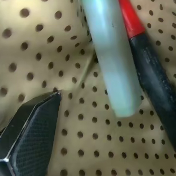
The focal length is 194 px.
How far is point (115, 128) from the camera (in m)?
0.118
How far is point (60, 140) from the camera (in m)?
0.104
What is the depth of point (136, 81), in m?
0.118
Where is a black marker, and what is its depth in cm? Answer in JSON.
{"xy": [155, 85], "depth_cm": 11.5}
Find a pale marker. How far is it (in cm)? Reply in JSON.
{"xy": [109, 55], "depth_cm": 11.5}
